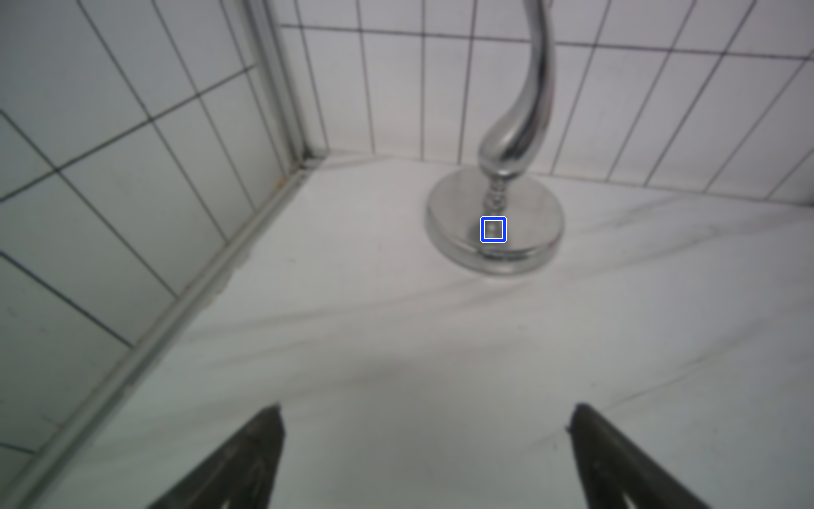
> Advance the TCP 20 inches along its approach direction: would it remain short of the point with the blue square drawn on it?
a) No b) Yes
a) No
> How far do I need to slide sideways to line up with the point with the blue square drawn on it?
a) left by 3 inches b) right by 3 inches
b) right by 3 inches
